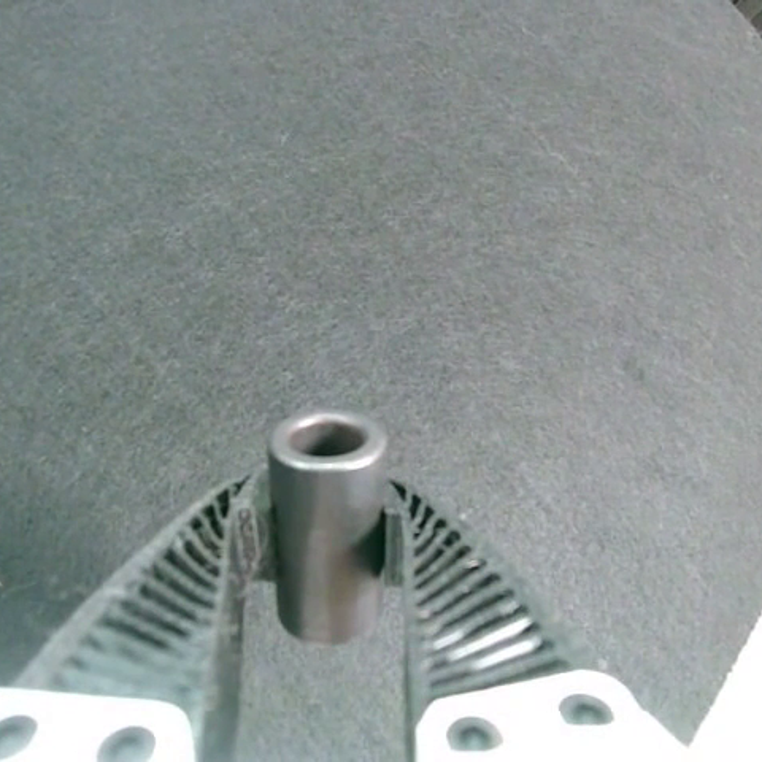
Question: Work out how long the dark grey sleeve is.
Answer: 42mm

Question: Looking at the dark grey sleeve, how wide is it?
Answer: 18mm

